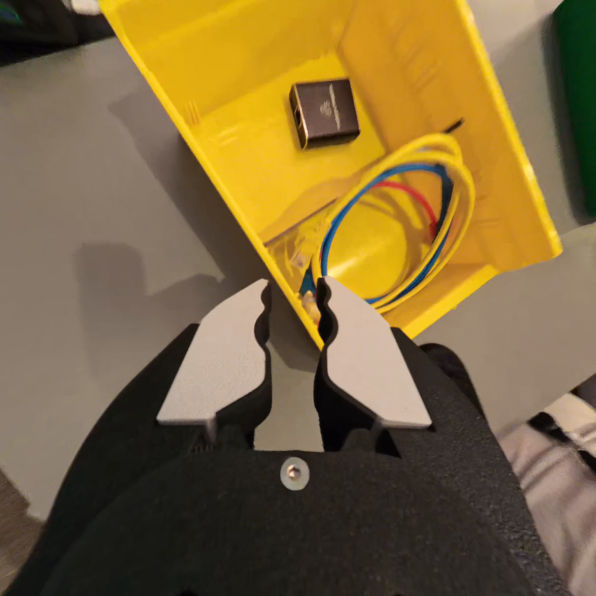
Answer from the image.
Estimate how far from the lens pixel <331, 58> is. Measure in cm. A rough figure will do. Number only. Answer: 25
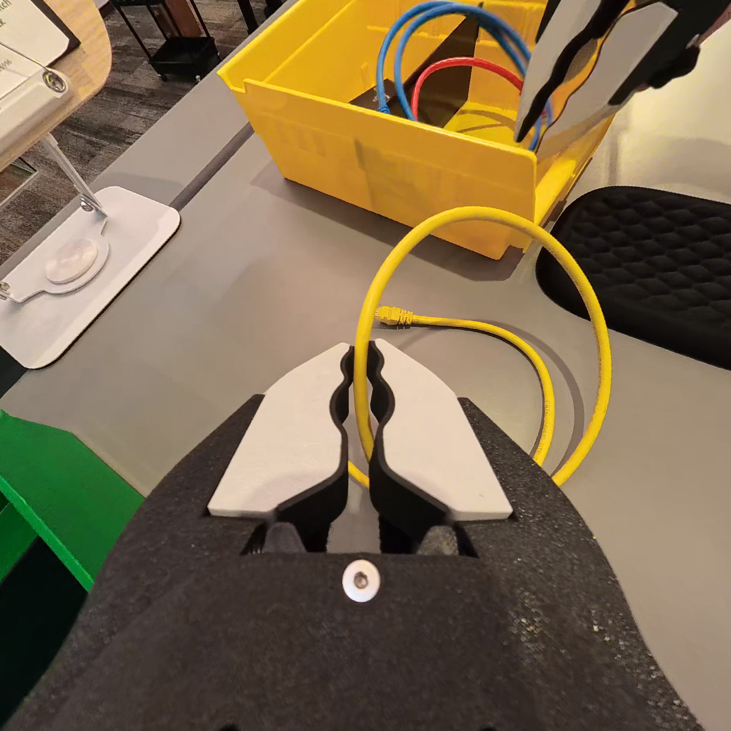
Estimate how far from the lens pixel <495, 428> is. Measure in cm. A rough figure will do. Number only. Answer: 8
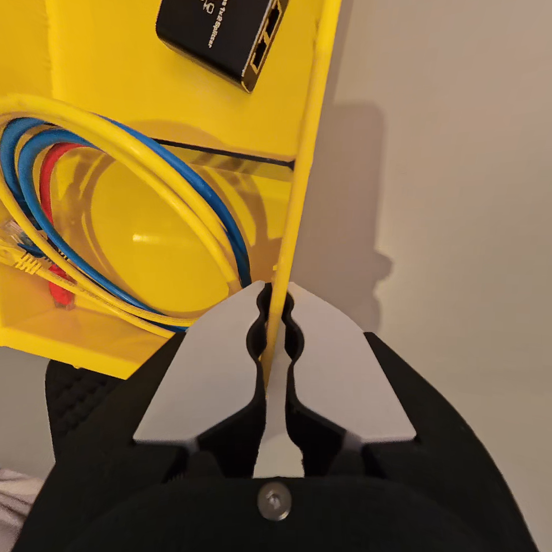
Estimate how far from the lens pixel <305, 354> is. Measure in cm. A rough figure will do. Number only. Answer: 8
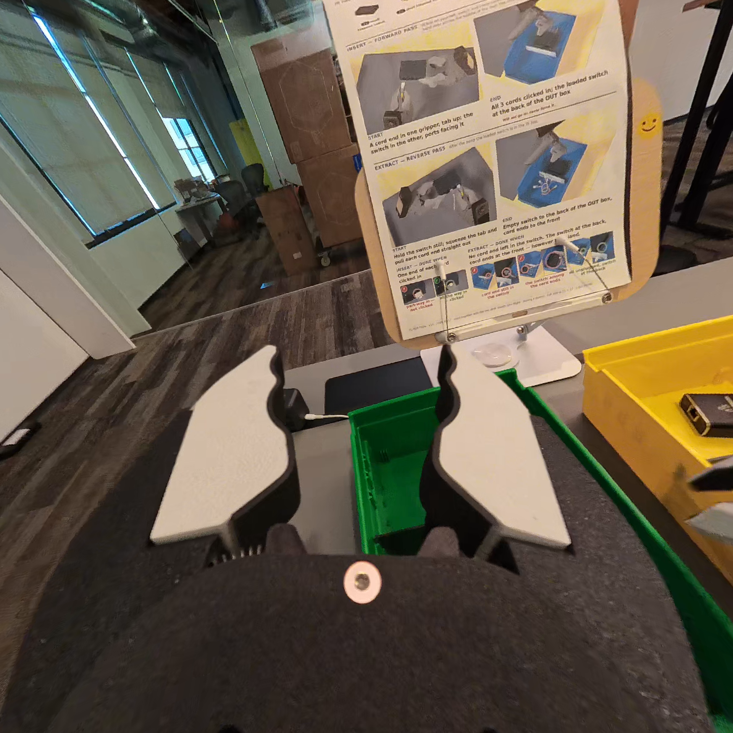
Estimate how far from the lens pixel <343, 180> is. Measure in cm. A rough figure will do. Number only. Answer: 267
